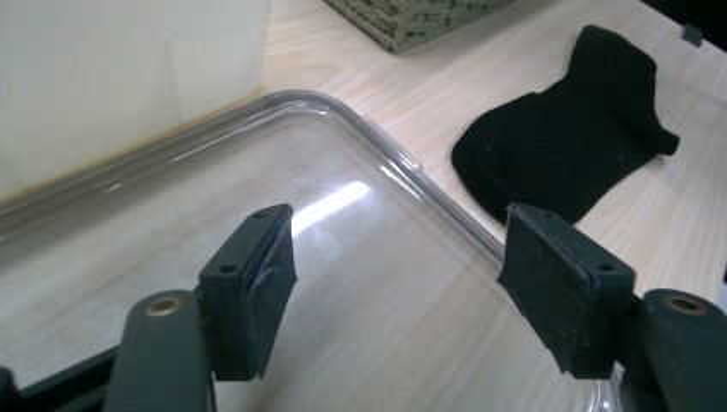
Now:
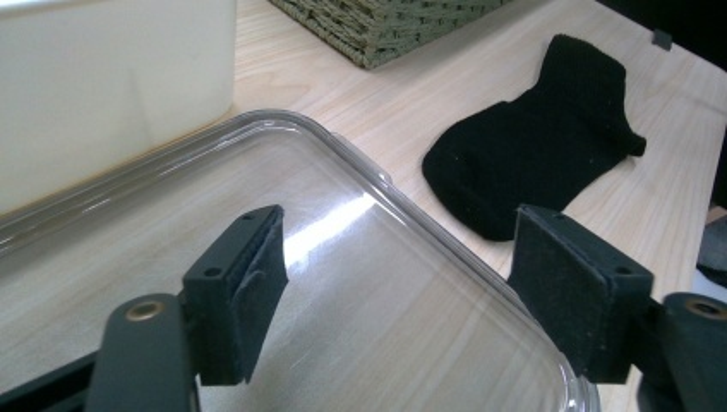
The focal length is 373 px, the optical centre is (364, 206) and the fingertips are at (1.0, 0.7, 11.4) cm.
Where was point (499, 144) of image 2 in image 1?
[529, 136]
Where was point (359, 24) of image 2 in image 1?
[390, 6]
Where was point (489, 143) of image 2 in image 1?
[519, 134]
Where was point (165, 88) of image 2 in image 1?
[198, 63]
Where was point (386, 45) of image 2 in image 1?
[416, 29]
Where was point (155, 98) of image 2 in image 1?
[187, 73]
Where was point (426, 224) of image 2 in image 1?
[456, 214]
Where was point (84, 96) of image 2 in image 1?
[118, 68]
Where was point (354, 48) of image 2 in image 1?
[383, 31]
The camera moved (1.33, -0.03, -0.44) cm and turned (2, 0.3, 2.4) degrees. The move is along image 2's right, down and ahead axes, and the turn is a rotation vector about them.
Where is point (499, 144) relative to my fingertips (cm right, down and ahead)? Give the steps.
Same point in image 1: (529, 136)
Lens distortion: small
Corrected for the turn = (529, 136) rotated by (-2, -0.3, -2.4) degrees = (523, 143)
Parallax in x = 523 - 499 = 24 px
Pixels from centre = 523 - 364 = 159 px
Depth = (focal length * move right - pixels from centre * move ahead) / parallax = (373 * 1.33 - 159 * (-0.44)) / 24 = (496.09 - (-69.96)) / 24 = 566.05 / 24 = 23.6 cm
Right of the camera = (x - centre x) * depth / focal length = (499 - 364) * 23.6 / 373 = 8.5 cm
Down from the camera = (y - centre y) * depth / focal length = (144 - 206) * 23.6 / 373 = -3.9 cm
Offset = (right, down, depth) - fingertips = (8.5, -3.9, 23.6) - (1.0, 0.7, 11.4) = (7.5, -4.6, 12.2) cm
Between the fingers? no
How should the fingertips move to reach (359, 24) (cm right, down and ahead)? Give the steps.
Same point in image 1: (390, 6)
Lens distortion: small
Corrected for the turn = (390, 6) rotated by (-2, -0.3, -2.4) degrees = (380, 22)
Parallax in x = 380 - 359 = 21 px
Pixels from centre = 380 - 364 = 16 px
Depth = (focal length * move right - pixels from centre * move ahead) / parallax = (373 * 1.33 - 16 * (-0.44)) / 21 = (496.09 - (-7.04)) / 21 = 503.13 / 21 = 24.0 cm
Right of the camera = (x - centre x) * depth / focal length = (359 - 364) * 24.0 / 373 = -0.3 cm
Down from the camera = (y - centre y) * depth / focal length = (24 - 206) * 24.0 / 373 = -11.7 cm
Offset = (right, down, depth) - fingertips = (-0.3, -11.7, 24.0) - (1.0, 0.7, 11.4) = (-1.3, -12.4, 12.6) cm
Between the fingers? no
